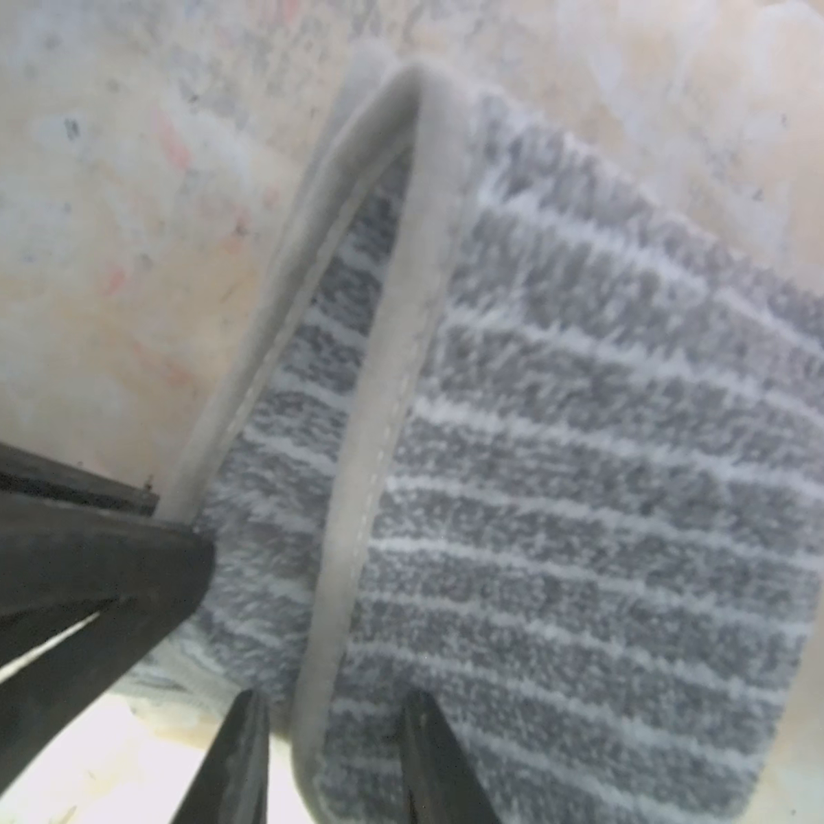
The dishcloth at (589, 465) lies to the gripper's right.
Looking down the gripper's axis, the fingertips are behind the dishcloth at (589, 465) by 8 mm.
In the tool frame, the up-or-down offset from the tool line to the dishcloth at (589, 465) is 45 mm up.
